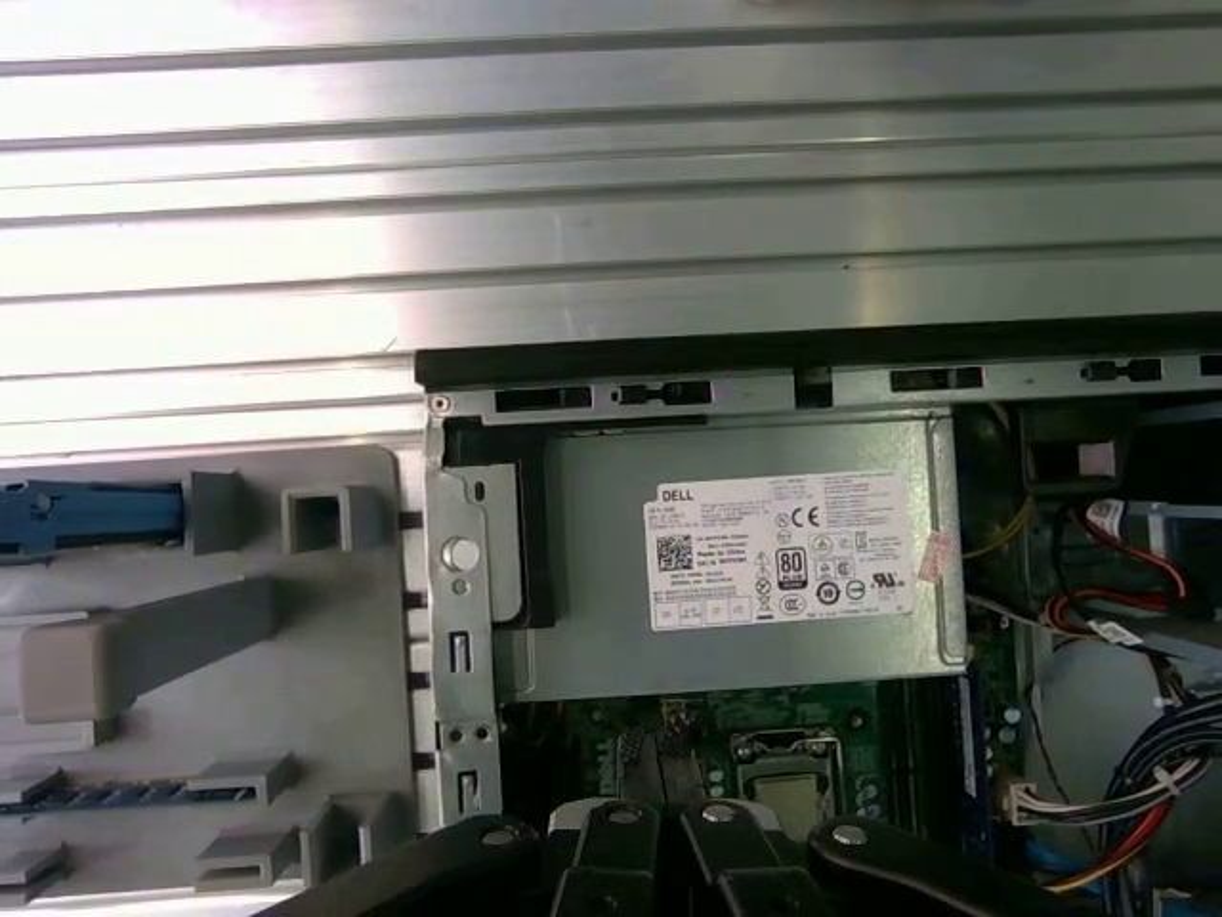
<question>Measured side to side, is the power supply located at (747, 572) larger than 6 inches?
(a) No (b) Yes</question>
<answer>a</answer>
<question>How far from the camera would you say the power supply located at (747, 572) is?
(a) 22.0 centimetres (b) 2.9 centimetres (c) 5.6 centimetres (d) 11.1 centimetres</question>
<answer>a</answer>
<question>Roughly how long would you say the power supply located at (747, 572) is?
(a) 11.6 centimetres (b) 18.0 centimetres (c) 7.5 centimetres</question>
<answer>a</answer>
